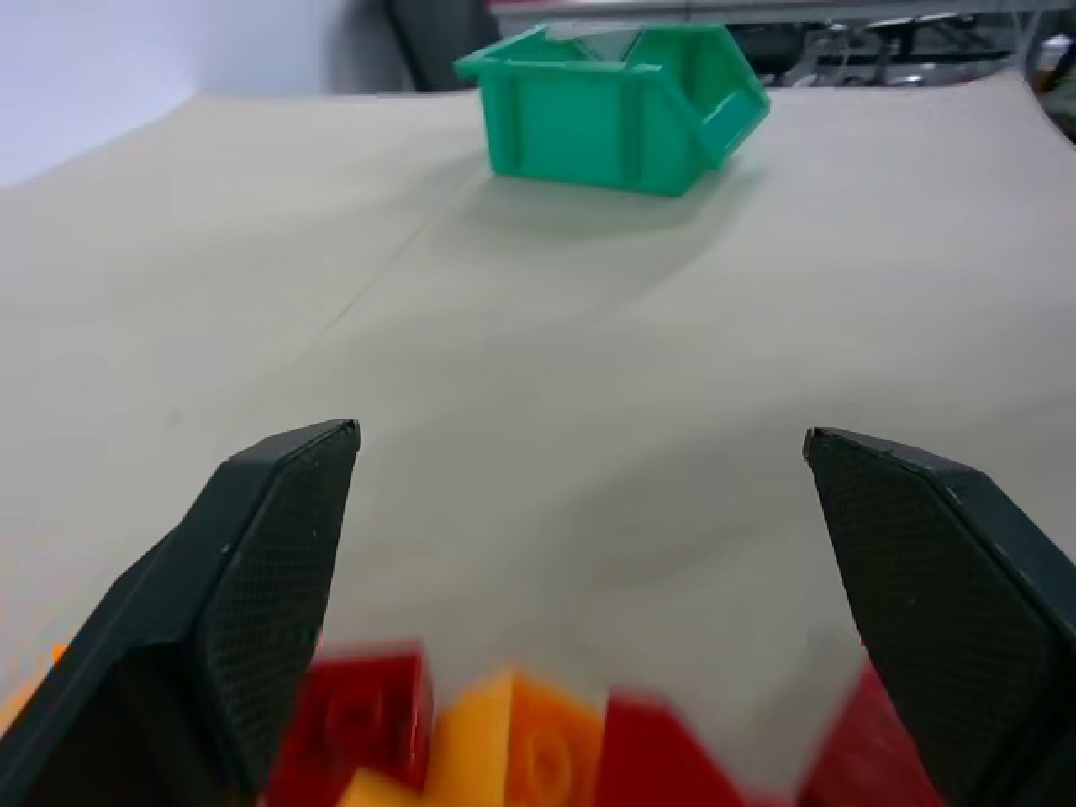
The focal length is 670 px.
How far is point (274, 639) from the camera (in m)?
0.07
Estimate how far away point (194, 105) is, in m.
0.72
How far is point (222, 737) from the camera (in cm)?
6.1
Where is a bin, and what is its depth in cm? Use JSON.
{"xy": [606, 111], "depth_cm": 41.6}
